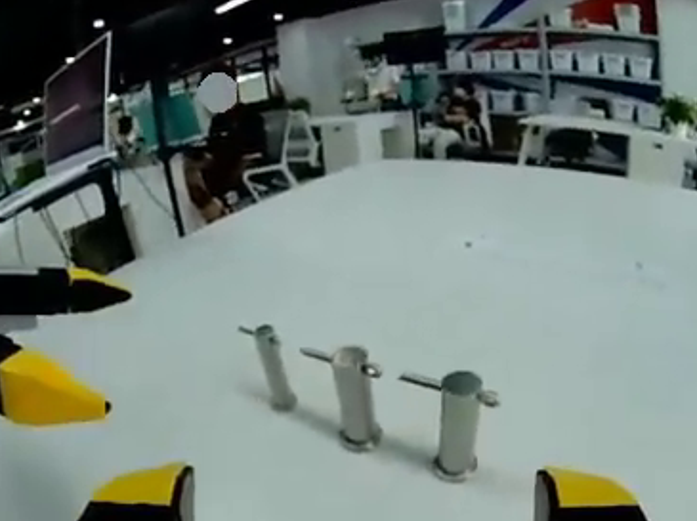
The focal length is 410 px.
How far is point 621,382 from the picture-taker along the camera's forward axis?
0.783 ft

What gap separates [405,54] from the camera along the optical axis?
3783 mm

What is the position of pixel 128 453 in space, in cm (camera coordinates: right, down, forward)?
(-15.4, 13.1, 22.9)

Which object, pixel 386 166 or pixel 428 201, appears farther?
pixel 386 166

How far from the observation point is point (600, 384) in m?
0.243

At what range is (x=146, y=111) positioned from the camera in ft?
5.820

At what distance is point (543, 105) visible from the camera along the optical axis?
14.681ft

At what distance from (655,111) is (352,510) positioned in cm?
537.8

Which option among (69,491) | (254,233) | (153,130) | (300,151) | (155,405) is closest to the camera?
(69,491)

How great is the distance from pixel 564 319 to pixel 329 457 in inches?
9.39

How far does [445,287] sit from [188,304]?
0.286 m

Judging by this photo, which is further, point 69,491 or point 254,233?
point 254,233

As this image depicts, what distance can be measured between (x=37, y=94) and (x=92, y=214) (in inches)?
149.66

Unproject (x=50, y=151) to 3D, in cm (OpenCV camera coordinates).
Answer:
(-70.1, -27.6, 74.7)

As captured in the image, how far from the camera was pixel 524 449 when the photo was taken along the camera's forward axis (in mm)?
206

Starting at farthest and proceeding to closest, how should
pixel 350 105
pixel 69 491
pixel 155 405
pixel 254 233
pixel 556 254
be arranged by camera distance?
pixel 350 105, pixel 254 233, pixel 556 254, pixel 155 405, pixel 69 491

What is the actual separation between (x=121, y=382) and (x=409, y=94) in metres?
4.174

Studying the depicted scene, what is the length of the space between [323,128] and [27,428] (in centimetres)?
375.9

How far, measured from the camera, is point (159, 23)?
163.0 cm

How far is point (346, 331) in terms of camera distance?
350 mm

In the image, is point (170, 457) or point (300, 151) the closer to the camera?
point (170, 457)

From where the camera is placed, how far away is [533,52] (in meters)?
4.279

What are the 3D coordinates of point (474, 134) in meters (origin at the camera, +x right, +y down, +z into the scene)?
(1.506, -1.534, 4.558)
